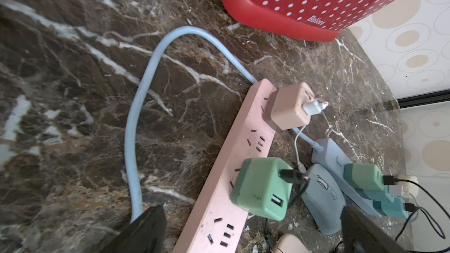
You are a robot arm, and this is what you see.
> How far is the green charger at (261, 192) from where the picture was taken (millimeters)?
135 millimeters
> How far is the pink power strip at (205, 248) from where the picture was taken (millimeters)?
142 millimeters
> Sideways, where's the pink power strip at (205, 248) compared to the fingertips (millimeters)?
36 millimeters left
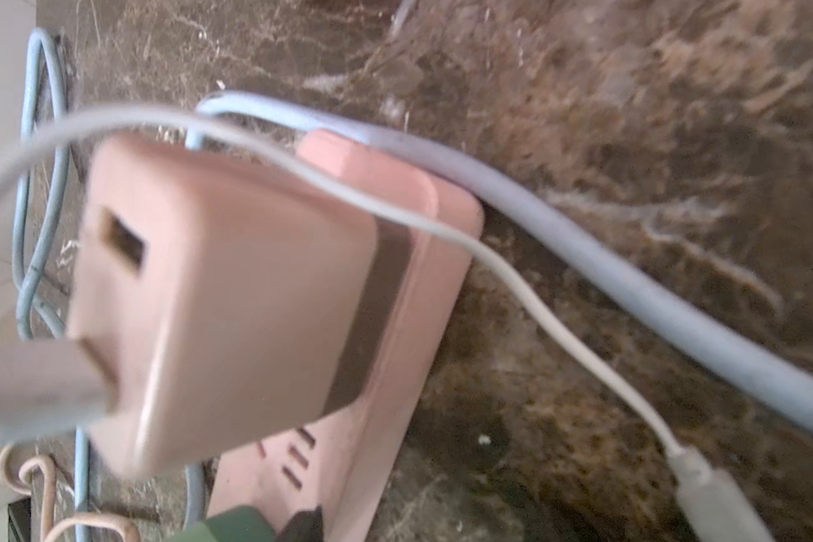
> How far is the pink power strip at (326, 464) from where the picture was taken (millimeters)?
100 millimeters
> Sideways, where's the pink power strip at (326, 464) compared to the fingertips (millimeters)?
24 millimeters left
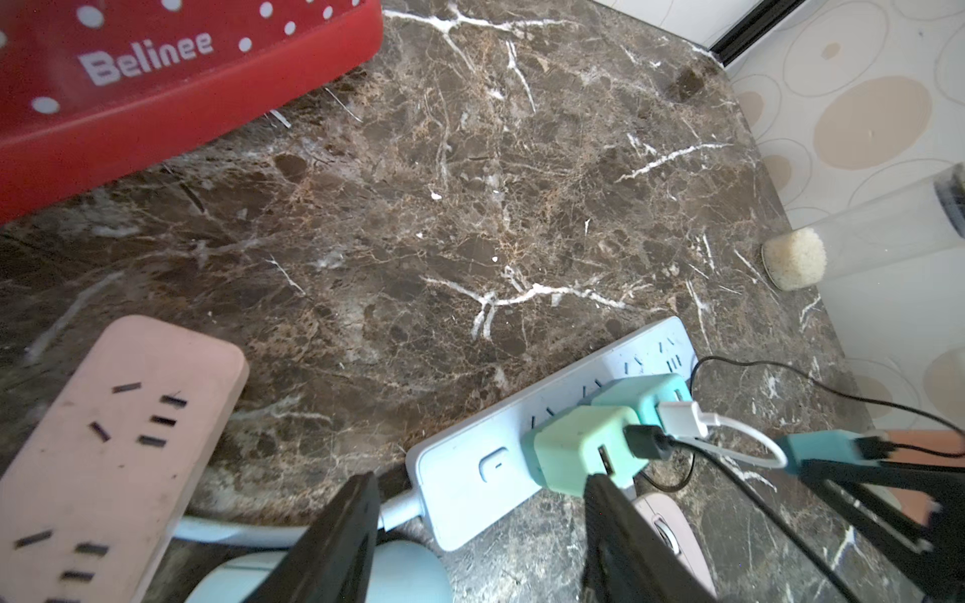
> How far is the power strip at (470, 478) from where the picture was taken (millimeters)?
163 millimeters
> Sideways, where's the power strip at (470, 478) compared to the fingertips (millimeters)?
4 millimeters left
